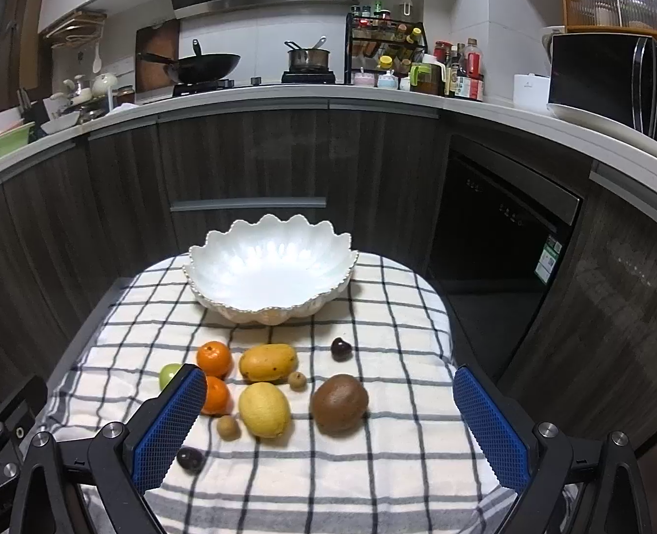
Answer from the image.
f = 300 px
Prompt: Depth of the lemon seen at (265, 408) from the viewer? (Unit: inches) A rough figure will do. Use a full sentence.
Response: Seen from the camera, the lemon seen at (265, 408) lies at a depth of 11 inches.

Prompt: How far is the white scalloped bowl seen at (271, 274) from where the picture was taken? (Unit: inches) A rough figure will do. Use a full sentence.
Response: In this image, the depth of the white scalloped bowl seen at (271, 274) is roughly 21 inches.

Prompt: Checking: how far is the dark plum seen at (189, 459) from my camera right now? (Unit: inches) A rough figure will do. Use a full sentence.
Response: The estimated depth of the dark plum seen at (189, 459) from the camera is 9 inches.

